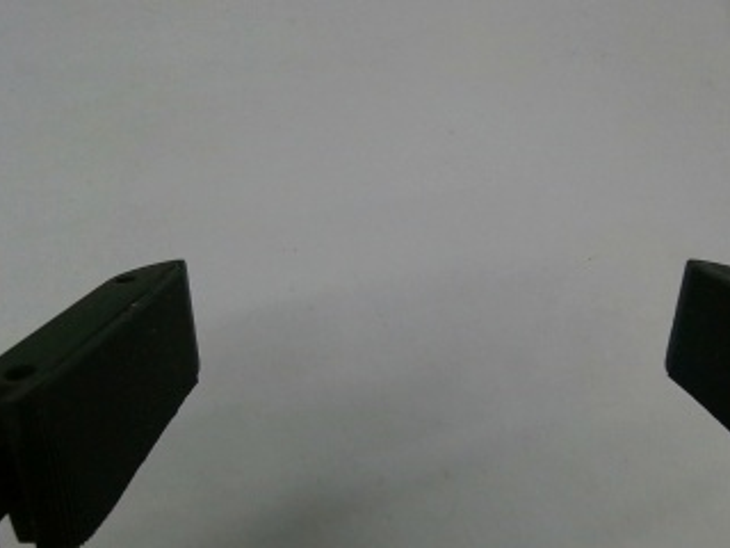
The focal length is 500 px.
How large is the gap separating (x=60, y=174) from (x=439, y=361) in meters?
0.142

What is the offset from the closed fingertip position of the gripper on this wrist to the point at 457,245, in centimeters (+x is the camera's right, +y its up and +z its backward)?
(1.5, 1.2, -6.3)

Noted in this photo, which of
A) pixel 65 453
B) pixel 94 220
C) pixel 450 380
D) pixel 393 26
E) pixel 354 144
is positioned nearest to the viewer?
pixel 65 453

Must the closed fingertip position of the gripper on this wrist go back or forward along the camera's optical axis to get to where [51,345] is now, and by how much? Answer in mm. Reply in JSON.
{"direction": "back", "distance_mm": 45}

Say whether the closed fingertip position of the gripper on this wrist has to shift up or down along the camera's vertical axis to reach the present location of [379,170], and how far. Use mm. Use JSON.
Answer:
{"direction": "up", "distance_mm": 42}

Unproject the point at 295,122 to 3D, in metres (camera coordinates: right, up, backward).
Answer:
(-0.028, 0.061, -0.201)

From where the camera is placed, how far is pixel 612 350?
0.509 feet

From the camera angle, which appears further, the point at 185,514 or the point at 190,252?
the point at 190,252

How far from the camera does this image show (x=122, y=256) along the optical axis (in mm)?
159

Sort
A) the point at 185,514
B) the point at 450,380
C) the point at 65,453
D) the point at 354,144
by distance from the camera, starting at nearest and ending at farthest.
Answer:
1. the point at 65,453
2. the point at 185,514
3. the point at 450,380
4. the point at 354,144

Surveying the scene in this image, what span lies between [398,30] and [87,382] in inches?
9.15

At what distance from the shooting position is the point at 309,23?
0.792 feet

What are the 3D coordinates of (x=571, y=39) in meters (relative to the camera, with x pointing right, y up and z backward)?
(0.112, 0.127, -0.261)

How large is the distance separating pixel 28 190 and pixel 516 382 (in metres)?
0.169

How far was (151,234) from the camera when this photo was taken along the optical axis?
165 millimetres

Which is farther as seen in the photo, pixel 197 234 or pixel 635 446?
pixel 197 234

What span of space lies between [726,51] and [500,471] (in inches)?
11.52

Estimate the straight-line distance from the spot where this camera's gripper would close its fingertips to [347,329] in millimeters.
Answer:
49

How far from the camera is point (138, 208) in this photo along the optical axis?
0.170 meters

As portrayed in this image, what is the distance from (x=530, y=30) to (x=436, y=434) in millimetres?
228

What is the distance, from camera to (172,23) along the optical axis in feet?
0.756

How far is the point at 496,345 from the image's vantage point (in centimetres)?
15.2

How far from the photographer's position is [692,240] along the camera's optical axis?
18.6cm

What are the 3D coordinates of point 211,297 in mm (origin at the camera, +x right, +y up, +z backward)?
(-46, -7, -154)

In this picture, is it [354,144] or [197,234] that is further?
[354,144]

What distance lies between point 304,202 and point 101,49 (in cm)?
11.9

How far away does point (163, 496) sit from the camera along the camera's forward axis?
0.402ft
